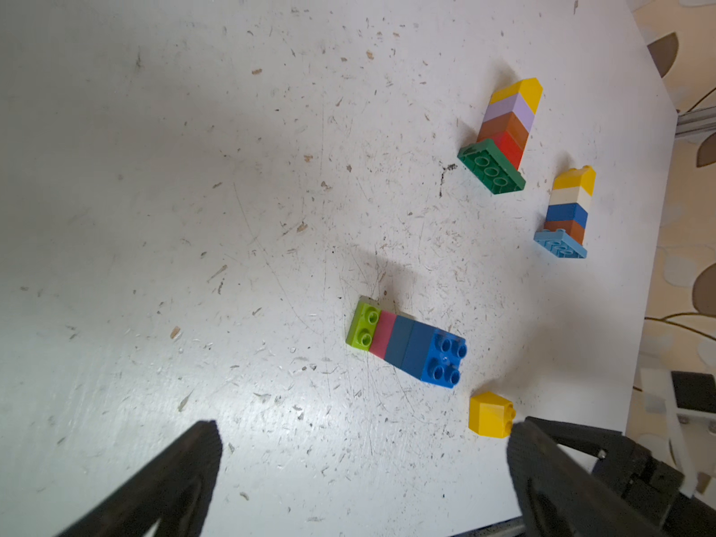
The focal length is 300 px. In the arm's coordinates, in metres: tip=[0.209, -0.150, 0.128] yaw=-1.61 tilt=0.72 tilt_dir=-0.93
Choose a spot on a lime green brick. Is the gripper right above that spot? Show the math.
Lime green brick: at (361, 334)
Spot straight below the gripper: (260, 346)
Offset right in the image ~ 0.069 m
Offset up in the image ~ 0.001 m
Image right, in the arm's axes = (cos(yaw), sin(yaw)) = (cos(-1.61), sin(-1.61)) = (-0.039, -0.999)
Image up, in the arm's axes = (-sin(yaw), cos(yaw)) = (0.999, -0.039)
Move = offset right * image right + offset up * image up = 0.069 * (-0.039, -0.999) + 0.001 * (0.999, -0.039) = (-0.002, -0.069) m
New position = tip + move = (0.209, -0.150) + (-0.002, -0.069) = (0.207, -0.219) m
Length of the move = sqrt((-0.002)**2 + (-0.069)**2) = 0.069 m
Lined up (within 0.02 m)? 0.069 >= 0.02, so no
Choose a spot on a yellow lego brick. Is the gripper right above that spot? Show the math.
Yellow lego brick: at (492, 411)
Spot straight below the gripper: (260, 346)
Offset right in the image ~ 0.216 m
Offset up in the image ~ -0.089 m
Image right, in the arm's axes = (cos(yaw), sin(yaw)) = (cos(-1.61), sin(-1.61)) = (-0.039, -0.999)
Image up, in the arm's axes = (-sin(yaw), cos(yaw)) = (0.999, -0.039)
Move = offset right * image right + offset up * image up = 0.216 * (-0.039, -0.999) + (-0.089) * (0.999, -0.039) = (-0.097, -0.212) m
New position = tip + move = (0.209, -0.150) + (-0.097, -0.212) = (0.112, -0.362) m
Length of the move = sqrt((-0.097)**2 + (-0.212)**2) = 0.233 m
Lined up (within 0.02 m)? 0.233 >= 0.02, so no
